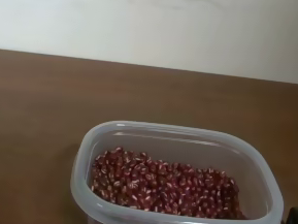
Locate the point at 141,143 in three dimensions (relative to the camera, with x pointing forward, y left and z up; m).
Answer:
(0.320, 0.008, -0.029)

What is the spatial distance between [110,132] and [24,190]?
107 millimetres

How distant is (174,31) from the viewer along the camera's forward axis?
596 millimetres

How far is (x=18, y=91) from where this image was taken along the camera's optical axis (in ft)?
1.589

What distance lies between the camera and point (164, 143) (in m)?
0.322

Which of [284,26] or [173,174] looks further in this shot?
[284,26]

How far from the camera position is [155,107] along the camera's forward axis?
19.84 inches

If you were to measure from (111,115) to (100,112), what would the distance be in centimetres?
1.7

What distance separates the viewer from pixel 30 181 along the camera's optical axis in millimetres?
337

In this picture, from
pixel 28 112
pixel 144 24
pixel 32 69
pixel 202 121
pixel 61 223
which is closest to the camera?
pixel 61 223

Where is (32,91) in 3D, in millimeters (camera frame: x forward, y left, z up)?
(490, 175, 31)

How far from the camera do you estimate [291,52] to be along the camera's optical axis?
0.618m

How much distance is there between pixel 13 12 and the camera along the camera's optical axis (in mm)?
571

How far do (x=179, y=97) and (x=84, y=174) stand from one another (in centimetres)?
31.3

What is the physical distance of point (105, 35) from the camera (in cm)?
59.7

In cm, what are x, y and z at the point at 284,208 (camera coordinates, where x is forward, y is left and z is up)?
(35.7, -13.9, -9.9)

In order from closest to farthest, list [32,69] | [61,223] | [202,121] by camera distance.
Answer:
[61,223], [202,121], [32,69]

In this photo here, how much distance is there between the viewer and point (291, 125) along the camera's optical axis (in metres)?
0.514

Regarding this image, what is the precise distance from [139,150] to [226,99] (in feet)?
0.908

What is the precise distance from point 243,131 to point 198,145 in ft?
0.584

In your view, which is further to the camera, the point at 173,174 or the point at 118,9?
the point at 118,9

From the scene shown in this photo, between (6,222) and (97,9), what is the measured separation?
0.396m

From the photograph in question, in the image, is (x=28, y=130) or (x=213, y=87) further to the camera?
(x=213, y=87)
